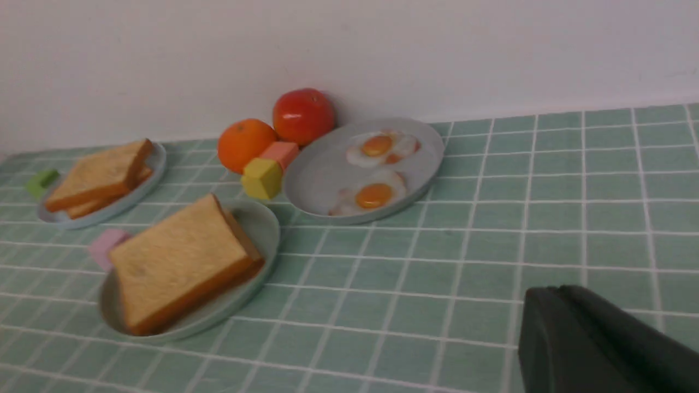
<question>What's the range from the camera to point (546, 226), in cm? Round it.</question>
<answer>It's about 43cm away.</answer>
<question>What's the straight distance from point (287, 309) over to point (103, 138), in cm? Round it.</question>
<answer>It's about 58cm.</answer>
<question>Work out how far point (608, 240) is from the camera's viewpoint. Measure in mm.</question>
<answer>That's 404mm.</answer>
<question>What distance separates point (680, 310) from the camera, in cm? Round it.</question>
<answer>Its depth is about 34cm.</answer>
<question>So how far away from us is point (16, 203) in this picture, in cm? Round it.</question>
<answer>I'd estimate 77cm.</answer>
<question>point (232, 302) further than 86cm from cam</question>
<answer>no</answer>
